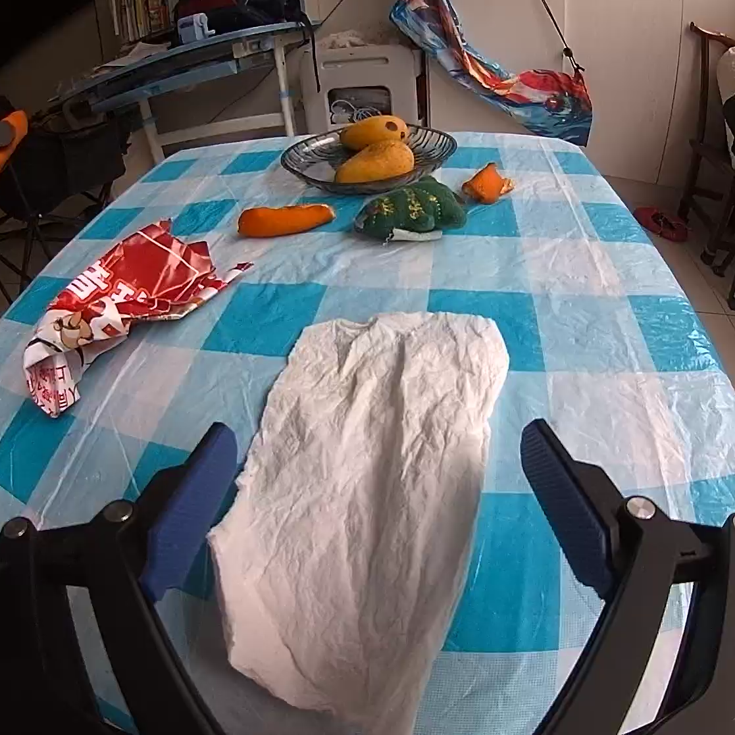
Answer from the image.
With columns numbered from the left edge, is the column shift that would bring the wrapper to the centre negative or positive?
Positive
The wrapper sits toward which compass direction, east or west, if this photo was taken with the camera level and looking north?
West
